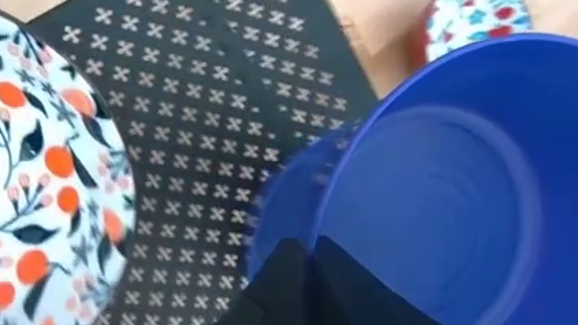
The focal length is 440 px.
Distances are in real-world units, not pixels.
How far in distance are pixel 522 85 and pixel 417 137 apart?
0.033 meters

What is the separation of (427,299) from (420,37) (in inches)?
11.18

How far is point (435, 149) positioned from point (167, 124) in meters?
0.119

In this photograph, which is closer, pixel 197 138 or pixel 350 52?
pixel 197 138

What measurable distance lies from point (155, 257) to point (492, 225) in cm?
14.5

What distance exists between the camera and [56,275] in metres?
0.152

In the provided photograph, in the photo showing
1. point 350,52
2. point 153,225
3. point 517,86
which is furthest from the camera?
point 350,52

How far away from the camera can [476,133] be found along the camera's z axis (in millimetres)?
152

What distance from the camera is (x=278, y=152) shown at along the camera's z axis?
22.8 cm

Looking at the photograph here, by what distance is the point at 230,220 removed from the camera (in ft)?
0.721

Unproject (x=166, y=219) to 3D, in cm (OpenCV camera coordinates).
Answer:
(-5.9, 2.7, 20.6)

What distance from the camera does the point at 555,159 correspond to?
152 mm

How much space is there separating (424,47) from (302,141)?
19.1 centimetres

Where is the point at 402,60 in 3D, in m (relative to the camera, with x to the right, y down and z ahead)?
(0.106, -0.095, 0.424)

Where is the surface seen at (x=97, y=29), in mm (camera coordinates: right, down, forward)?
(-83, -58, 188)

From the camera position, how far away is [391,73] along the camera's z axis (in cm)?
42.0

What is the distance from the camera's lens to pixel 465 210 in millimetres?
154

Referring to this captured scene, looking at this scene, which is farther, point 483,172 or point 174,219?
point 174,219

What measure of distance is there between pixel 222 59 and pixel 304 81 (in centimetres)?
4.5

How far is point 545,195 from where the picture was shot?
15.8 centimetres

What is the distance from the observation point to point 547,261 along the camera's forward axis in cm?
15.8

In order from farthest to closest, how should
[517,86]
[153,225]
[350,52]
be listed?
[350,52], [153,225], [517,86]

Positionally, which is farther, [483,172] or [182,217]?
[182,217]
